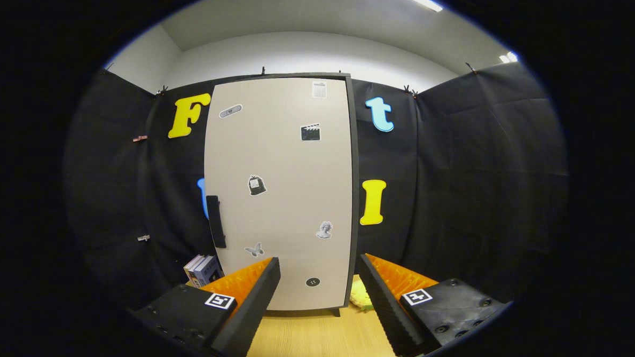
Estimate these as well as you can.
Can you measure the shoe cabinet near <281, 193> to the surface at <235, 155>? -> 13.2 centimeters
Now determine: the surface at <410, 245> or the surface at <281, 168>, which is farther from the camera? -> the surface at <410, 245>
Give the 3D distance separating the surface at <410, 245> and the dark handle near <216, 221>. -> 119.3 centimeters
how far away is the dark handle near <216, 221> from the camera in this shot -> 31.4 centimeters
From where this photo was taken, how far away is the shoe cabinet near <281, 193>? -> 33.9 centimeters
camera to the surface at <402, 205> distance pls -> 102.7 centimeters
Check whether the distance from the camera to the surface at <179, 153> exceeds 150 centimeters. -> no
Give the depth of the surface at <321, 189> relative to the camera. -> 35.2 centimeters
